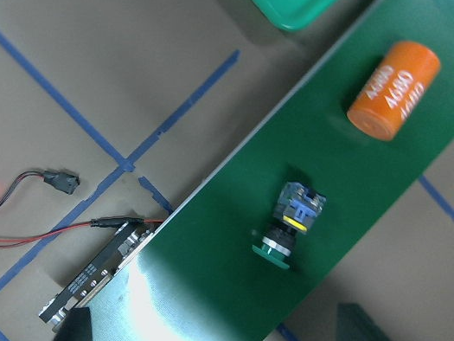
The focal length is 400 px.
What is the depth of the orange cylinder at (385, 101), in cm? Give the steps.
Physical span ≈ 9.8 cm
Edge pixels: (365, 133), (423, 46)
Apparent span = √((423 - 365)² + (133 - 46)²) = 105 px
Depth = focal length · physical span / apparent span = 400 · 9.8 / 105 = 37.3 cm
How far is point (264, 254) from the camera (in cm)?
38.9
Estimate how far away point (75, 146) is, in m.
0.455
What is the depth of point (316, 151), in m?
0.396
